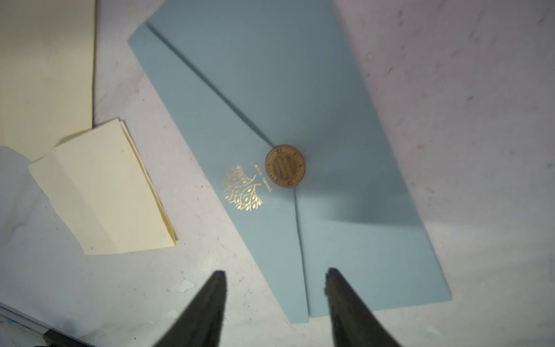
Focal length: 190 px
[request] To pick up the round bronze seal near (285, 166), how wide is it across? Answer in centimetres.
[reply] 2.6 centimeters.
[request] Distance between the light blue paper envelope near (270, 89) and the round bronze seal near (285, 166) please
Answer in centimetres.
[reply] 4.3 centimeters.
